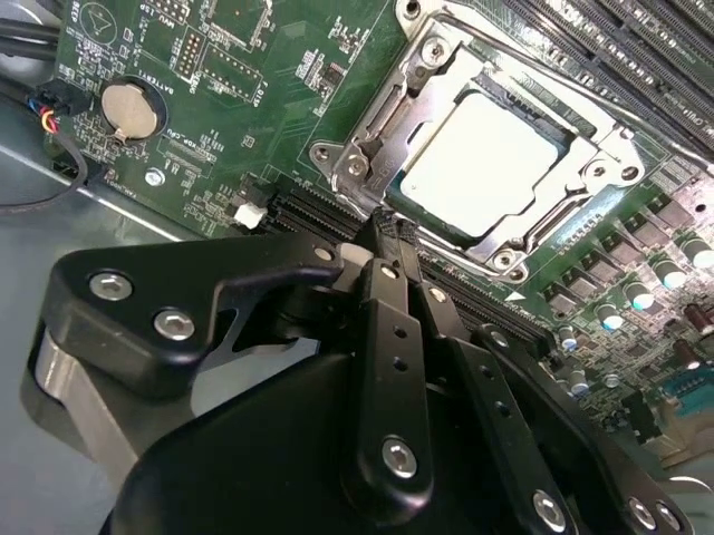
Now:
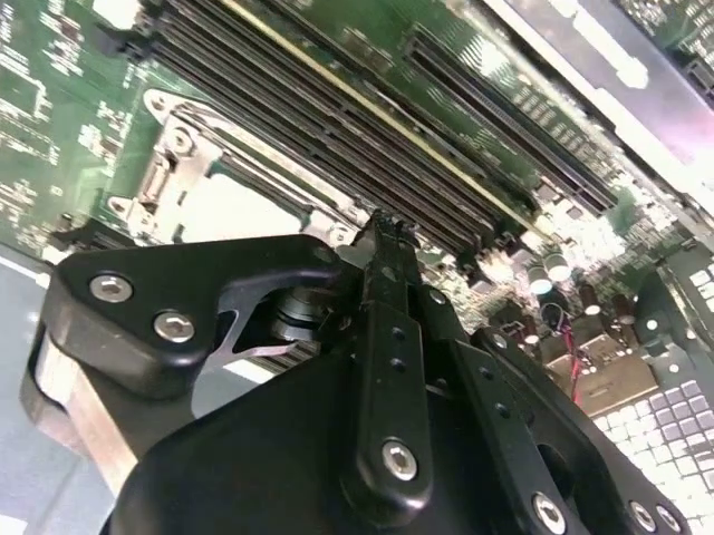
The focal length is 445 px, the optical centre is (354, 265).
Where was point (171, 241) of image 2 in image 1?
[382, 193]
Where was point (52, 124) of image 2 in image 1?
[269, 52]
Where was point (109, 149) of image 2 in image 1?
[330, 80]
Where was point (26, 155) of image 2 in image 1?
[225, 97]
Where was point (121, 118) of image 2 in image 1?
[355, 37]
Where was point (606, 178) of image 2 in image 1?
out of view
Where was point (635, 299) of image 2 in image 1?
out of view
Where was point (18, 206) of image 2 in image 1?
[197, 167]
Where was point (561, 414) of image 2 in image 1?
on the gripper
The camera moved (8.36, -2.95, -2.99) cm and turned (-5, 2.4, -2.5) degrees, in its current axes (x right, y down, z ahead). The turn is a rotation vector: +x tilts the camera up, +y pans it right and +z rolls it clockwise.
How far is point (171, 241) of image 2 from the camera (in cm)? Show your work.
In image 1: (382, 193)
Lens distortion: small
Corrected for the turn = (382, 193) rotated by (5, -2.4, 2.5) degrees = (368, 154)
Parallax in x = 368 − 171 = 197 px
Pixels from centre = 368 − 354 = 14 px
Depth = (focal length × move right − pixels from centre × move ahead) / parallax = (445 × 8.36 − 14 × (-2.99)) / 197 = (3720.2 − (-41.86)) / 197 = 3762.06 / 197 = 19.1 cm
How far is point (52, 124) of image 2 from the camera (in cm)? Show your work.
In image 1: (269, 52)
Lens distortion: small
Corrected for the turn = (269, 52) rotated by (5, -2.4, 2.5) degrees = (256, -4)
Parallax in x = 256 − 52 = 204 px
Pixels from centre = 256 − 354 = -98 px
Depth = (focal length × move right − pixels from centre × move ahead) / parallax = (445 × 8.36 − (-98) × (-2.99)) / 204 = (3720.2 − 293.02) / 204 = 3427.18 / 204 = 16.8 cm
